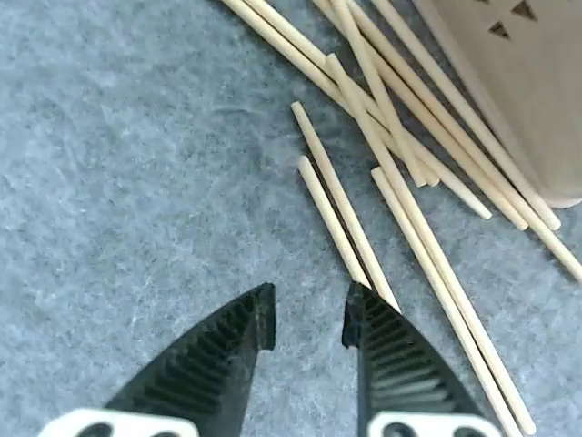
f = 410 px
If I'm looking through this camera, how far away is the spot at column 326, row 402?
7.3 in.
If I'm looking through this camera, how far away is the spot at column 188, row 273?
7.1 in.
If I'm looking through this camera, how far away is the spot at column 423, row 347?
3.9 in.
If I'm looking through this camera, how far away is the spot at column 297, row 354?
7.3 in.
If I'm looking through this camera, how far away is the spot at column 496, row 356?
7.4 in.
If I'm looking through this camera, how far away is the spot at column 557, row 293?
7.7 in.
